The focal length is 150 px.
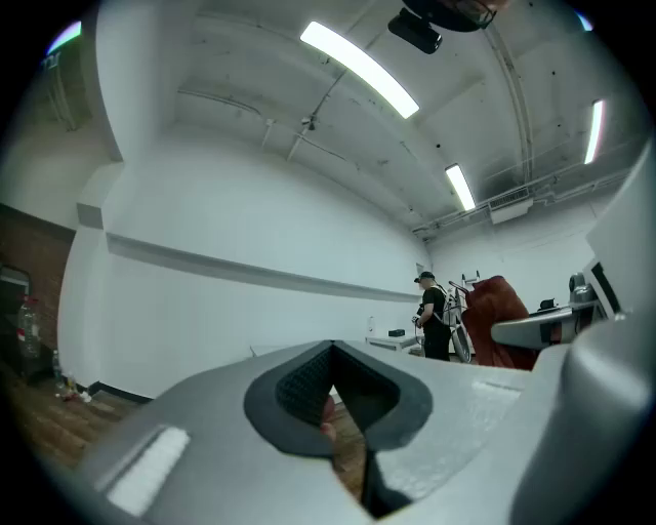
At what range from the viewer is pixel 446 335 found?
1416 mm

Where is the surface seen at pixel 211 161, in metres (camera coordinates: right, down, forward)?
(-1.270, -1.084, 1.232)

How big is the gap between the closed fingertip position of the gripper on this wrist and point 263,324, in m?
1.499

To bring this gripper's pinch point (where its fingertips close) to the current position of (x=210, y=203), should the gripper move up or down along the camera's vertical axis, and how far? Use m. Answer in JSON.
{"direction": "up", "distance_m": 0.609}

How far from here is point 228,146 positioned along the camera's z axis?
1.365m

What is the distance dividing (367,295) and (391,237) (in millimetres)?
1252

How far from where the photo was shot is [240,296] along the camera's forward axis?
1.293 metres

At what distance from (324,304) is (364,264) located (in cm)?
80.9

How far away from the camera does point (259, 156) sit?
1584 millimetres

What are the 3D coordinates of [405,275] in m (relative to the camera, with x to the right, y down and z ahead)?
(1.410, 0.238, 2.748)

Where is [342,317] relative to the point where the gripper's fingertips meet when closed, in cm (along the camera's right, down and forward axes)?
(14.7, 64.0, 178.1)

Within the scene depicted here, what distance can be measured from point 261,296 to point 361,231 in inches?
64.83

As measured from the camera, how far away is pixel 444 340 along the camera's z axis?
1411 millimetres

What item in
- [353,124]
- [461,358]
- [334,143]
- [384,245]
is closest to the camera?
[461,358]

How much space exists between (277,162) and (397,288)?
2.614 meters

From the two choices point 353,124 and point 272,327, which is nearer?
point 272,327

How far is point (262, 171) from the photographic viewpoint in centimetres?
157.0

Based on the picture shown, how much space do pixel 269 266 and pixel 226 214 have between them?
641mm

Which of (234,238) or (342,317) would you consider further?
(342,317)

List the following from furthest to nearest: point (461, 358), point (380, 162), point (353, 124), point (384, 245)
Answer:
point (384, 245) > point (380, 162) > point (353, 124) > point (461, 358)

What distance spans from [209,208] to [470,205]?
3.473m

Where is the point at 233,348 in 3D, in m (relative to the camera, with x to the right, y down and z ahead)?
(-0.864, 0.759, 1.136)

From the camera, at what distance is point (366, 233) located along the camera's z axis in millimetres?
2350

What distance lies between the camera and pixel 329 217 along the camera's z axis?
78.02 inches

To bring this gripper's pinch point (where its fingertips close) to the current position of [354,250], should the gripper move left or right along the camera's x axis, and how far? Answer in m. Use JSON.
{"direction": "right", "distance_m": 0.314}

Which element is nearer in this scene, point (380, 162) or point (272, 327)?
point (272, 327)

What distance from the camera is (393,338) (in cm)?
177.1
